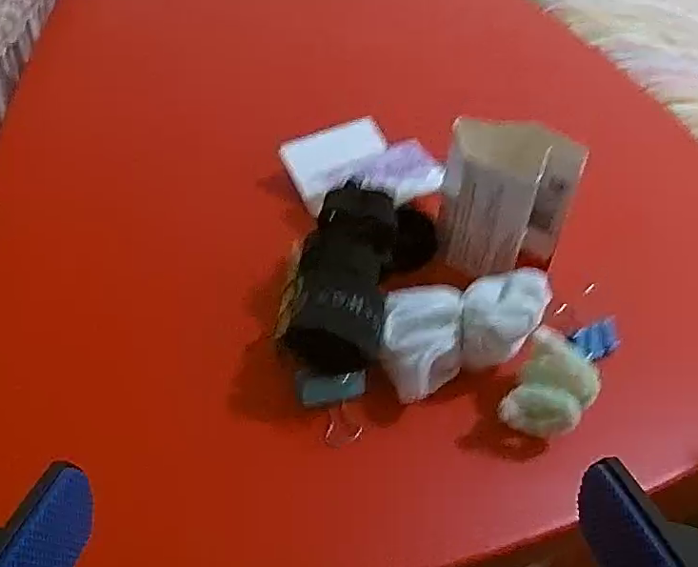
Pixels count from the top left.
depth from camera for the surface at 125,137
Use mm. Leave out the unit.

358

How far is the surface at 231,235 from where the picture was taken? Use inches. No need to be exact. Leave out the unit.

12

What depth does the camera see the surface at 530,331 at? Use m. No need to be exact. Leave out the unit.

0.23

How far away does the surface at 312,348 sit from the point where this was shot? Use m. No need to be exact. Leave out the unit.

0.22

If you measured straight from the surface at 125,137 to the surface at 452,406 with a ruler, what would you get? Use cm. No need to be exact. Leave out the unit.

27

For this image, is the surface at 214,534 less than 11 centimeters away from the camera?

nope

